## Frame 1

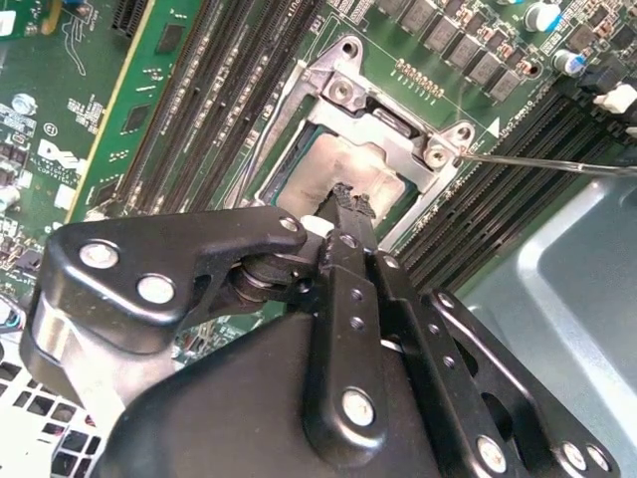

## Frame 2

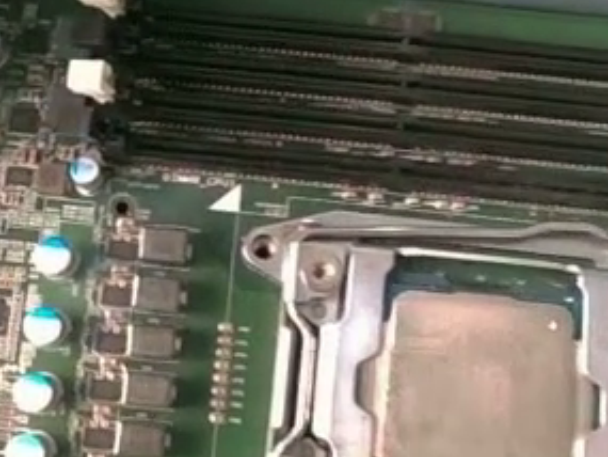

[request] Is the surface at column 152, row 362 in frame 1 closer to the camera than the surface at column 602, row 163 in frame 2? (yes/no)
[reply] yes
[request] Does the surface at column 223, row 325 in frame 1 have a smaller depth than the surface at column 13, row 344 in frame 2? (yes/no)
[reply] no
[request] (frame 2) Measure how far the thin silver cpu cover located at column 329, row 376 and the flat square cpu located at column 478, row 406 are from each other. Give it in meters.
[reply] 0.031
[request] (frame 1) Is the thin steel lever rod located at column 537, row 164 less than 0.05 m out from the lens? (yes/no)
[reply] no
